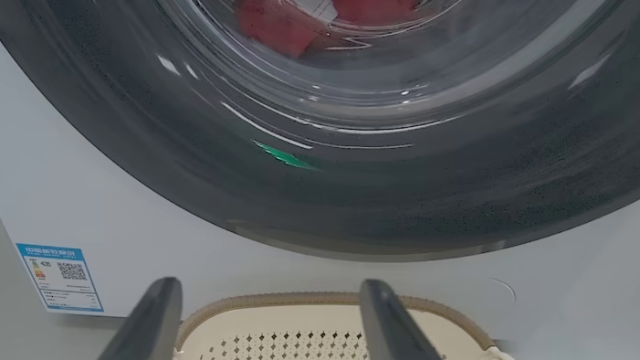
Seen from the camera, the spot at (143, 246) lies at a depth of 41.4 centimeters.
The spot at (389, 98) has a depth from the camera of 34.5 centimeters.
Depth-wise, of the spot at (613, 332) and the spot at (74, 116), the nearer is the spot at (74, 116).
